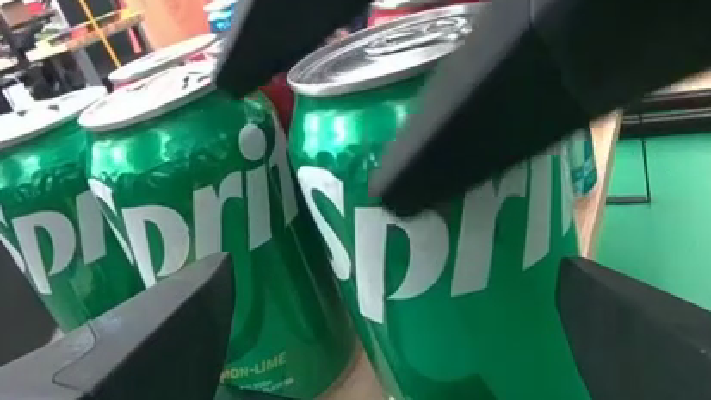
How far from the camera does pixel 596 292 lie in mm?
93

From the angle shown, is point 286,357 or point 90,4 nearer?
point 286,357

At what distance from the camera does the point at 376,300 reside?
0.466 ft

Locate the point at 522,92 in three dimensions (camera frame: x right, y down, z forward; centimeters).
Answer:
(2.5, -1.6, 8.3)

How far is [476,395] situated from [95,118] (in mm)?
132

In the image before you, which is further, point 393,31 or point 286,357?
point 286,357

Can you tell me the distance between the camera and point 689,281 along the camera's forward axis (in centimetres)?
40.4

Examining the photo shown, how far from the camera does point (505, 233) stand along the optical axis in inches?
5.10

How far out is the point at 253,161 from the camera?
6.45 inches

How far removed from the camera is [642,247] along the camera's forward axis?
17.72 inches

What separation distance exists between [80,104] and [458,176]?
0.166m

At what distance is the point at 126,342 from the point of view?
0.227ft

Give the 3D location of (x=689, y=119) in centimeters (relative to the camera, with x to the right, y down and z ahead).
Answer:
(34.1, -8.2, 57.0)

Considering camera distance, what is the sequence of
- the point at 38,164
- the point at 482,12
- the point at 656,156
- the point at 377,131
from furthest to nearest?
the point at 656,156 > the point at 38,164 > the point at 377,131 > the point at 482,12

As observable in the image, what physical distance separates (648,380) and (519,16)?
0.181 ft

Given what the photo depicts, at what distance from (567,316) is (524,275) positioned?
1.31 inches

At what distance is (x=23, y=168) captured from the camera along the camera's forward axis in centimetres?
18.5

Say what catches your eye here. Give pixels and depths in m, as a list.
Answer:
- cans (389, 381): 0.162 m
